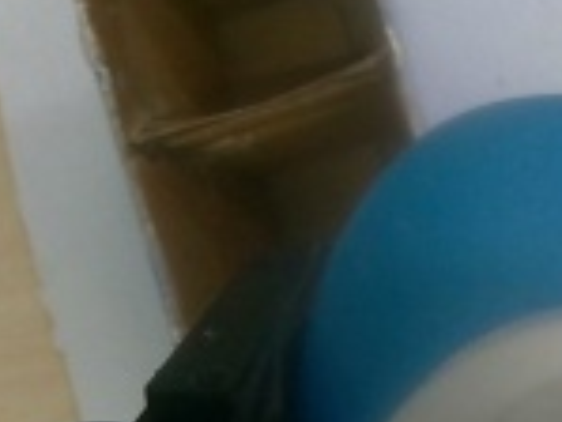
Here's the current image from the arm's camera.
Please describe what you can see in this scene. A brown, open cardboard box with a divider across it sits on a pale surface. In front of it are a large, smooth blue rounded shape with a whitish part and a dark angular piece, both cut off by the edge of the photo. The picture is blurry, and a strip of light wood-like colour shows at the left.
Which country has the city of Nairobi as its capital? Nairobi is the capital of Kenya.
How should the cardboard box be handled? Grip it gently by its sides, since cardboard can bend or crush if squeezed too hard.
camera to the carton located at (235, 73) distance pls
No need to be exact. 0.47 m.
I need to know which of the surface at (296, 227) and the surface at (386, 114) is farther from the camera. The surface at (296, 227).
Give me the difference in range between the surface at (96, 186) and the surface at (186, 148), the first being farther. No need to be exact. 0.15 m.
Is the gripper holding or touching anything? It isn't clear, because the dark piece at the bottom may be part of the gripper and sits right by the blue shape, but no definite grip can be seen.
